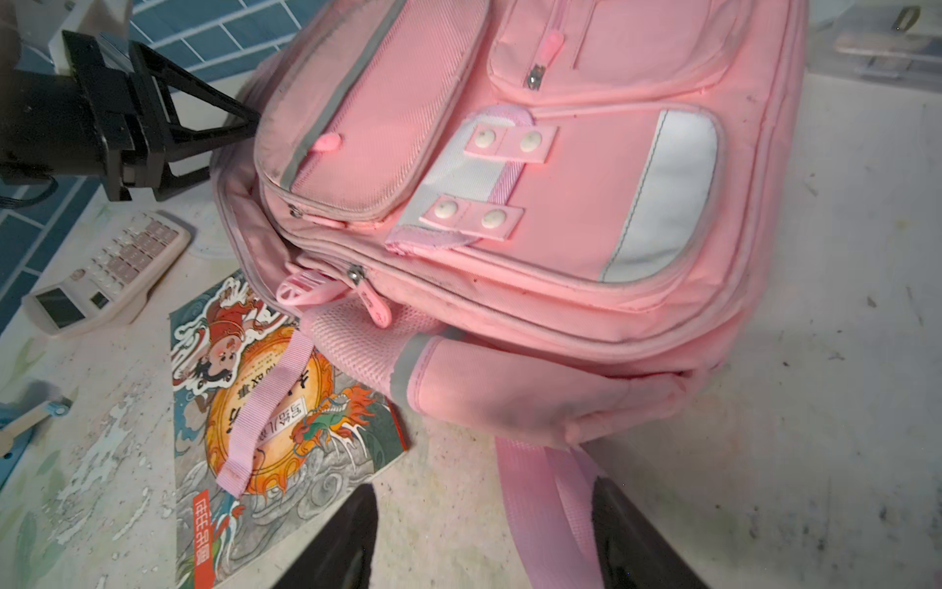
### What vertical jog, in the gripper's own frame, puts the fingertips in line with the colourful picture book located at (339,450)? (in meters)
Go 0.089 meters down.

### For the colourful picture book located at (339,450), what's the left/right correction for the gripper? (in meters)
Maybe 0.090 meters left.

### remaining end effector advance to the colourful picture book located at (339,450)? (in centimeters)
Approx. 9.5 centimeters.

